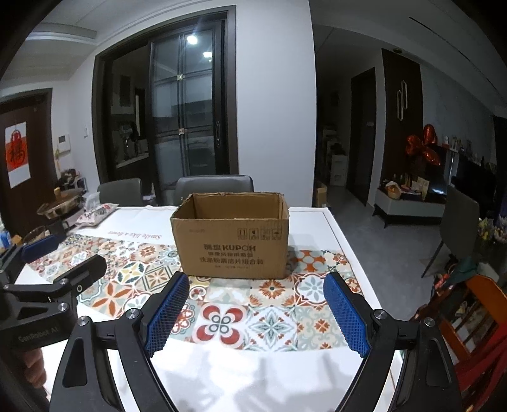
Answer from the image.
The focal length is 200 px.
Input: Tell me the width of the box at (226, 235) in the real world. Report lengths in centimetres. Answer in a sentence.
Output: The real width of the box at (226, 235) is roughly 22.8 centimetres.
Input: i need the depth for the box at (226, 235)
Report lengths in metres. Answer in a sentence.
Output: The box at (226, 235) is at a depth of 0.366 metres.
